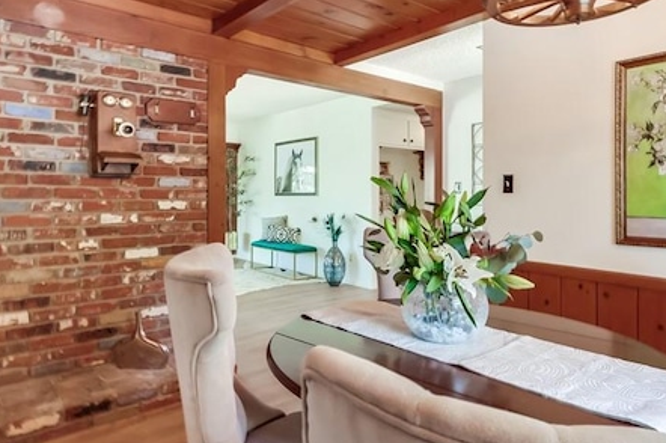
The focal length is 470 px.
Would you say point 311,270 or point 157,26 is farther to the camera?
point 311,270

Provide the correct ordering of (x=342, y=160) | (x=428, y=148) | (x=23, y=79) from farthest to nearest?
(x=342, y=160) → (x=428, y=148) → (x=23, y=79)

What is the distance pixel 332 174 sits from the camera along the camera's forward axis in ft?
20.2

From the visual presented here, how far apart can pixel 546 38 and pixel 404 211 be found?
1.77 meters

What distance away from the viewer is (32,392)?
2253 millimetres

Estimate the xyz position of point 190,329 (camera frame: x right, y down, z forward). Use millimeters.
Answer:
(-320, 239, 1057)

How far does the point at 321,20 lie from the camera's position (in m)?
2.84

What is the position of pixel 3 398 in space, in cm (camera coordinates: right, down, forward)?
(-152, 81, 219)

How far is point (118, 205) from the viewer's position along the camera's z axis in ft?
8.40

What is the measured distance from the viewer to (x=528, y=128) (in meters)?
2.61

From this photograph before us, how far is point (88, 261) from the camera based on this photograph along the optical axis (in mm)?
2482

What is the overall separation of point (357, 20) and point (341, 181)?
10.8ft

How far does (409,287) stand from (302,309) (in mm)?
3403

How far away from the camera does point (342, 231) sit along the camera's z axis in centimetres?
601

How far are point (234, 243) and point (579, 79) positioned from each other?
6454 mm

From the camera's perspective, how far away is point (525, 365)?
1.23 meters

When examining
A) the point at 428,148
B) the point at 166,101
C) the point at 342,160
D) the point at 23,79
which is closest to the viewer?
the point at 23,79

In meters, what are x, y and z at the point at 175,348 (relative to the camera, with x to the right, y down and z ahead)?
(-0.39, 0.31, 1.16)

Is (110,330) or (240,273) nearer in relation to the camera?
(110,330)

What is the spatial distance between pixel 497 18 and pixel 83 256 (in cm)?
227

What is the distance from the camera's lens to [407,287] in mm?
1341

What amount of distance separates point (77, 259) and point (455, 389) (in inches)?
83.7

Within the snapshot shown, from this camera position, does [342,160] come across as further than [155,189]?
Yes
